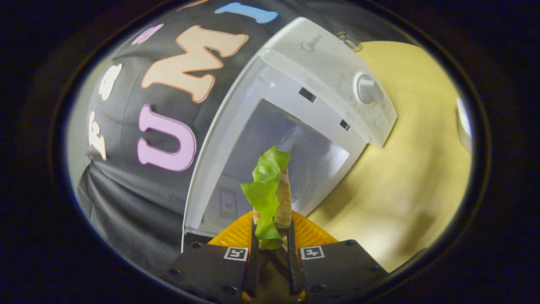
Q1. How far off is pixel 223,243 from pixel 230,101 (metres)? Tell me briefly.
A1. 0.129 m or so.

Q2. How far away does pixel 303,212 sit from the point where this was shot (metres)? Answer in a sentence.
A2. Pixel 303,212 sits about 0.244 m away.

Q3. Give me the depth of pixel 364,127. I need it in metres. Answer in a sentence.
A3. The depth is 0.146 m.

Q4. Where along the depth axis is pixel 223,243, counting from the camera (metres)? Answer in a sentence.
A4. The depth is 0.071 m.

